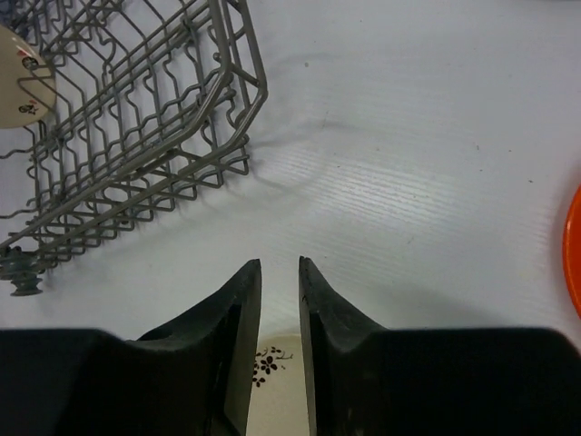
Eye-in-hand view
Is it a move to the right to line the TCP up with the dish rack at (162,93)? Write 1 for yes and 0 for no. 0
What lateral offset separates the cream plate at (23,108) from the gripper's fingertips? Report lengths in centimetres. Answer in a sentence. The arm's lateral step to align the jaws with the cream plate at (23,108) is 31.3cm to the left.
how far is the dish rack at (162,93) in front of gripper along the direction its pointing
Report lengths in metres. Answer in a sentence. Projected onto the approach axis, the distance from the fingertips to the dish rack at (162,93) comes to 0.235m.
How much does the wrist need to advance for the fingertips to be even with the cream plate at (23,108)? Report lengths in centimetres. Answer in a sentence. In the pointing direction, the distance still to close between the jaws and the cream plate at (23,108) is 29.3cm.
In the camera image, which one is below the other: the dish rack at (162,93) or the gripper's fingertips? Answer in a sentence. In the camera image, the gripper's fingertips are below the dish rack at (162,93).
